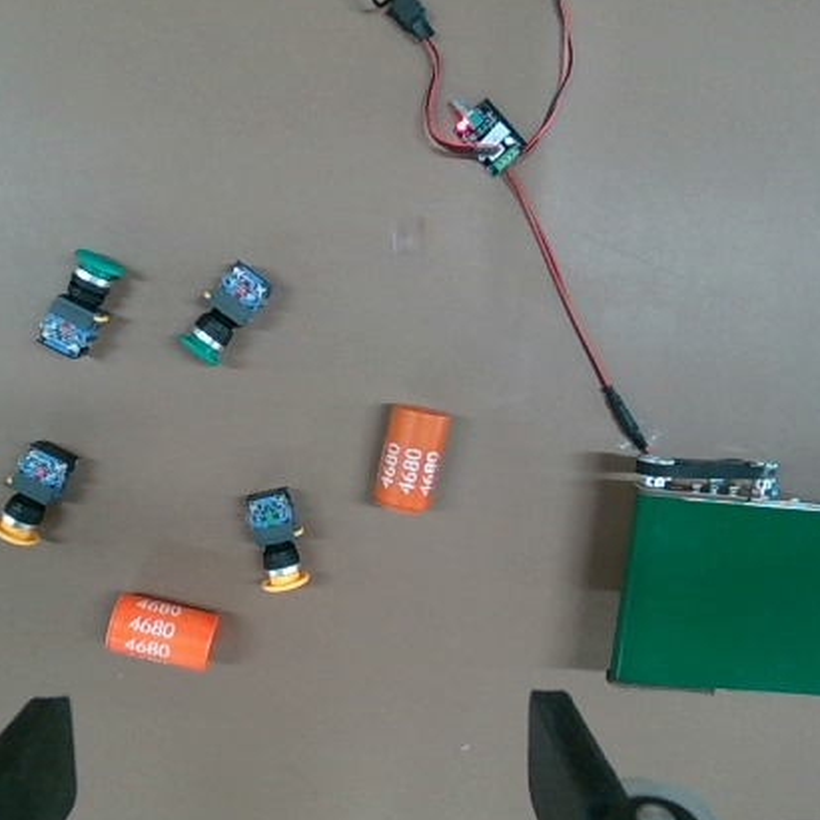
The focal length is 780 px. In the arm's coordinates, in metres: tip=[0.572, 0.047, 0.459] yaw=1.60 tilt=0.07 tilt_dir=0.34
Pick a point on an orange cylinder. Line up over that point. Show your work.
Orange cylinder: pixel (413, 449)
Spot straight below the gripper: (330, 407)
Error right in the picture ≈ 0.062 m
Error up in the picture ≈ -0.028 m
Picture right, in the arm's axes = (cos(yaw), sin(yaw)) = (cos(1.60), sin(1.60)) = (-0.029, 1.000)
Picture up, in the arm's axes = (-sin(yaw), cos(yaw)) = (-1.000, -0.029)
Move = error right · picture right + error up · picture up = 0.062 · (-0.029, 1.000) + (-0.028) · (-1.000, -0.029) = (0.026, 0.063) m
New position = tip + move = (0.572, 0.047) + (0.026, 0.063) = (0.598, 0.110) m
Distance to move = √(0.026² + 0.063²) = 0.068 m
Lined up already (within 0.02 m)? 0.068 ≥ 0.02, so no
